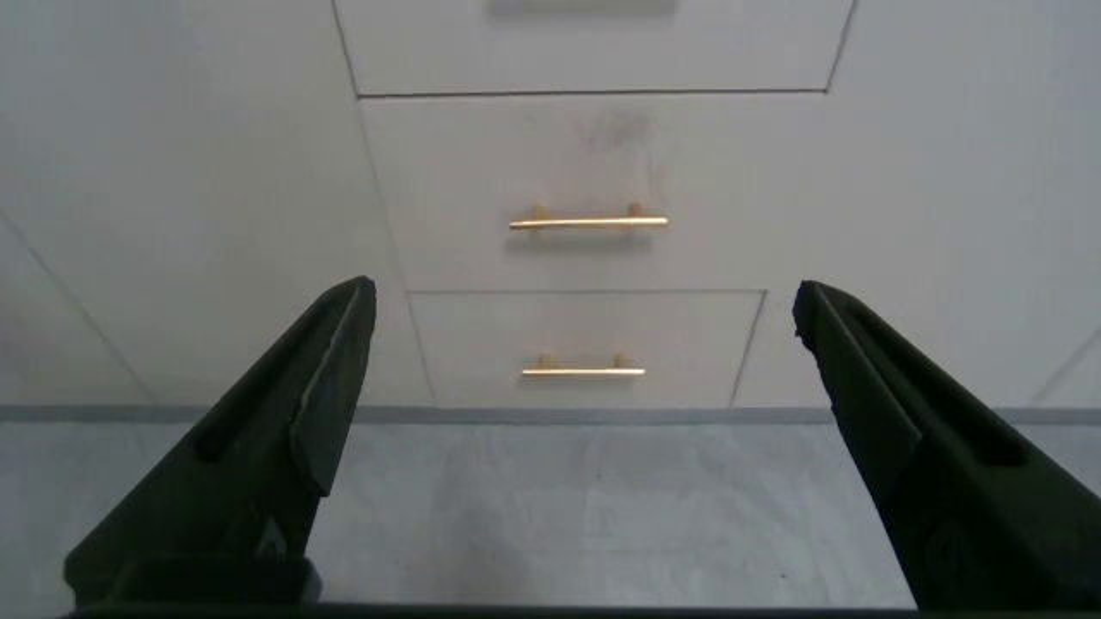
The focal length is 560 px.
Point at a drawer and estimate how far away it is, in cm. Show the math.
Position in the image: (678, 334)
Endpoints: (424, 349), (744, 349)
Span in the image = 744 - 424 = 320 px
Actual span ≈ 41.1 cm
Depth = focal length × actual span / span in the image = 560 × 41.1 / 320 = 71.9 cm
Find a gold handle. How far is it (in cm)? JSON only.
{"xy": [637, 220], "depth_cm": 56.4}
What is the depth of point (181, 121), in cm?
50.7
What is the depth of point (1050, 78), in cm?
48.0
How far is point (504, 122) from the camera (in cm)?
50.5
